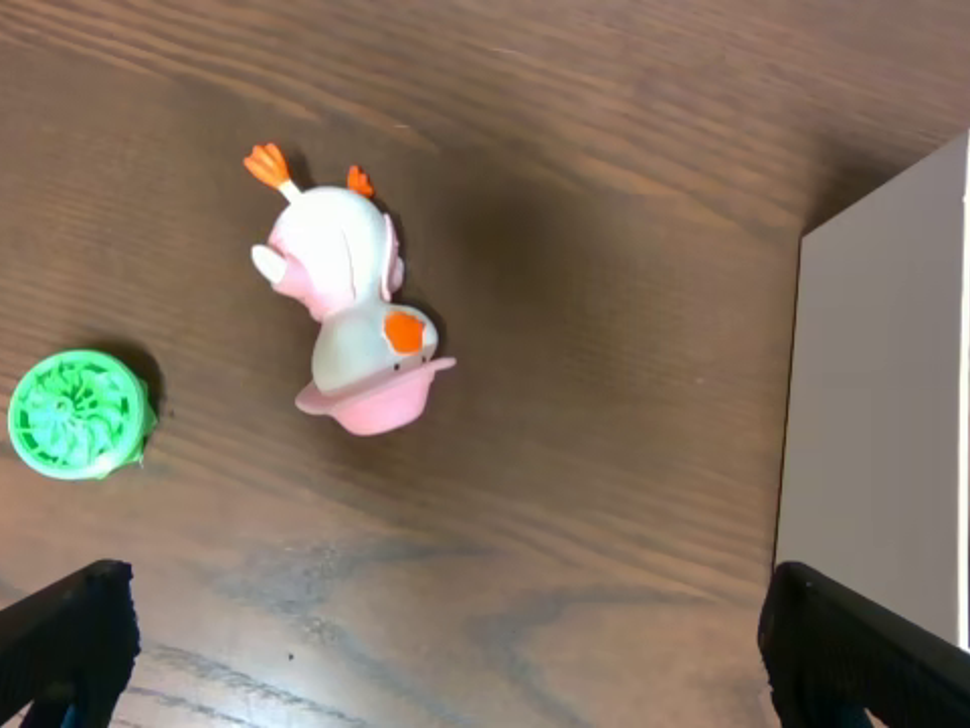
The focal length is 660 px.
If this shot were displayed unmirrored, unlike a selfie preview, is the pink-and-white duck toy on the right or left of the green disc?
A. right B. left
A. right
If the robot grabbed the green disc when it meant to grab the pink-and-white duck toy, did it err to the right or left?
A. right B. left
B. left
